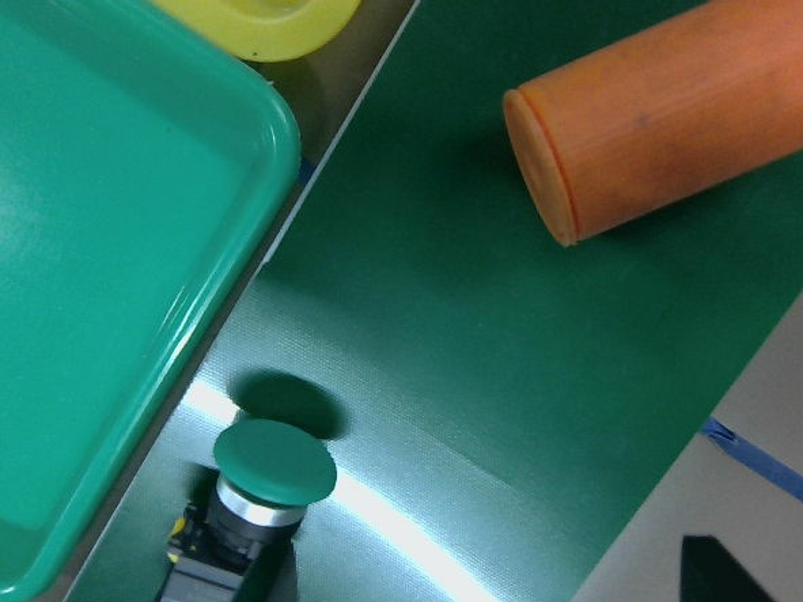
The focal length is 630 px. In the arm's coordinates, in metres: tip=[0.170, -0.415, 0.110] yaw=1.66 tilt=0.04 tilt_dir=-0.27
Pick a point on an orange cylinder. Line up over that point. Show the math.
Orange cylinder: pixel (680, 122)
Spot straight below the gripper: (475, 474)
Error right in the picture ≈ 0.049 m
Error up in the picture ≈ 0.105 m
Picture right, in the arm's axes = (cos(yaw), sin(yaw)) = (cos(1.66), sin(1.66)) = (-0.089, 0.996)
Picture up, in the arm's axes = (-sin(yaw), cos(yaw)) = (-0.996, -0.089)
Move = error right * picture right + error up * picture up = 0.049 * (-0.089, 0.996) + 0.105 * (-0.996, -0.089) = (-0.109, 0.039) m
Target = tip + move = (0.170, -0.415) + (-0.109, 0.039) = (0.061, -0.376) m
Distance to move = sqrt((-0.109)^2 + 0.039^2) = 0.116 m
Lined up already (within 0.02 m)? 0.116 >= 0.02, so no
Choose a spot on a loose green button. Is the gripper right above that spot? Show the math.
Loose green button: pixel (265, 496)
Spot straight below the gripper: (475, 474)
Error right in the picture ≈ -0.064 m
Error up in the picture ≈ 0.004 m
Picture right, in the arm's axes = (cos(yaw), sin(yaw)) = (cos(1.66), sin(1.66)) = (-0.089, 0.996)
Picture up, in the arm's axes = (-sin(yaw), cos(yaw)) = (-0.996, -0.089)
Move = error right * picture right + error up * picture up = -0.064 * (-0.089, 0.996) + 0.004 * (-0.996, -0.089) = (0.002, -0.064) m
Target = tip + move = (0.170, -0.415) + (0.002, -0.064) = (0.172, -0.479) m
Distance to move = sqrt(0.002^2 + (-0.064)^2) = 0.064 m
Lined up (within 0.02 m)? 0.064 >= 0.02, so no
